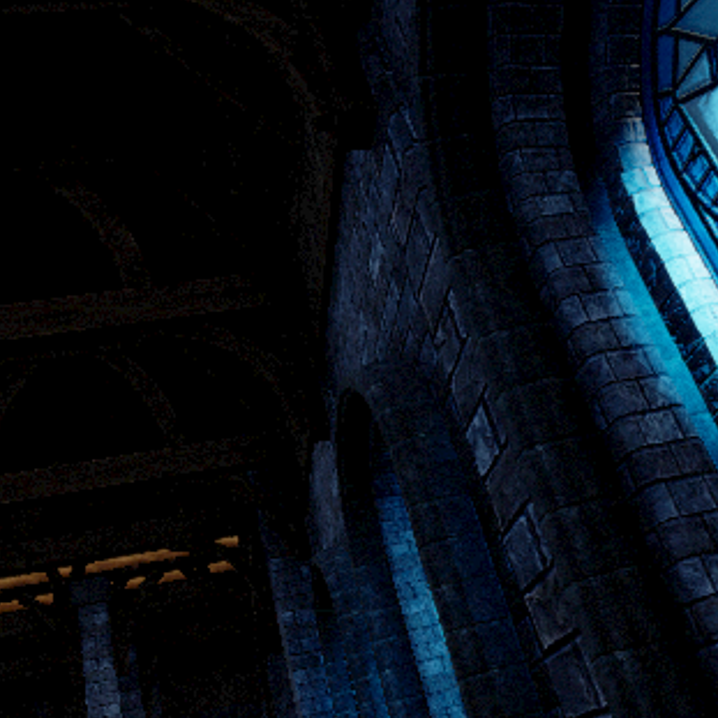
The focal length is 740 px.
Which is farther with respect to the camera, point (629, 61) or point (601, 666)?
point (629, 61)

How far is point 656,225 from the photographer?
2433 mm

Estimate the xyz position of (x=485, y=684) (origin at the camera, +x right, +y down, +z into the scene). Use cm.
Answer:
(52, 134, 287)

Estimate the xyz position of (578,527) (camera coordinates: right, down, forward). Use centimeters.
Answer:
(58, 46, 196)

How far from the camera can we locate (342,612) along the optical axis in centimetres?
595

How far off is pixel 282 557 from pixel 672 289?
8.12 m

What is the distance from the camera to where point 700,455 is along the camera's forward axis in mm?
1980

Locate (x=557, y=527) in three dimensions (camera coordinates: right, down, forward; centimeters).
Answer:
(53, 47, 197)

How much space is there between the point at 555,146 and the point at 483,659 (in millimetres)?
1935

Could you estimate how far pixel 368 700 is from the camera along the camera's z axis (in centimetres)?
553

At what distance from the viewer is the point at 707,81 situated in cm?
230

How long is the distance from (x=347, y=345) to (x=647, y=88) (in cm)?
316

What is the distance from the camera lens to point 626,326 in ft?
7.26

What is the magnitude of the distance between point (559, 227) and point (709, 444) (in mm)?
793

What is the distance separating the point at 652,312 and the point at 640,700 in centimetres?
120

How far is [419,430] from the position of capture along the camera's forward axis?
11.7 feet

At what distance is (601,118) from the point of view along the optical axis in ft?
8.64

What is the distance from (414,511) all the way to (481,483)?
0.34 metres

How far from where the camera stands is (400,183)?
3597 mm
